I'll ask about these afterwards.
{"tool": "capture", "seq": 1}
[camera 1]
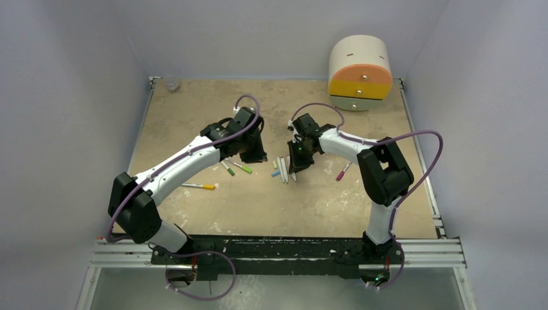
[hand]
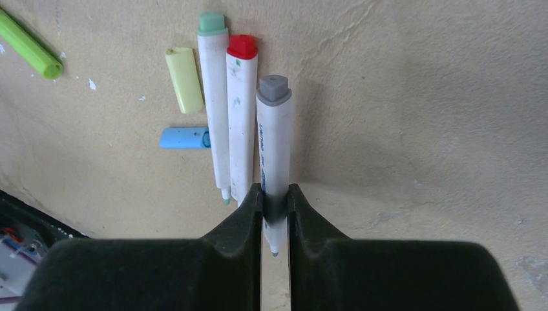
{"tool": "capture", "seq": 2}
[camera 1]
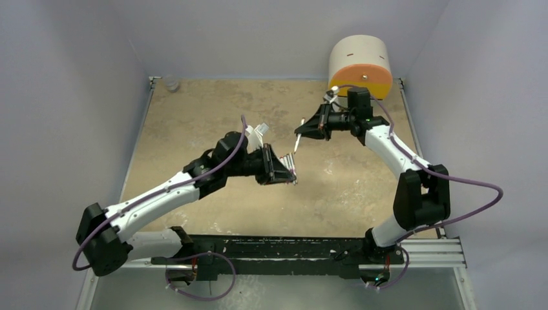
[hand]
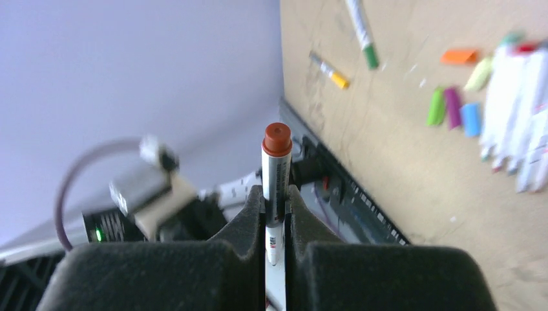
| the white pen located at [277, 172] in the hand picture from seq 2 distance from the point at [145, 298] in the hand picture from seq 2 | 7.5 cm |
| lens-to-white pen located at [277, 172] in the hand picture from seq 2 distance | 10.4 cm |
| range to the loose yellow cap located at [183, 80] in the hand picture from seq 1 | 12.9 cm |
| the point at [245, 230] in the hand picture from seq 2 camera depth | 8.5 cm |
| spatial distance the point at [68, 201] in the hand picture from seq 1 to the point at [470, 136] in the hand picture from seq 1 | 35.0 cm |
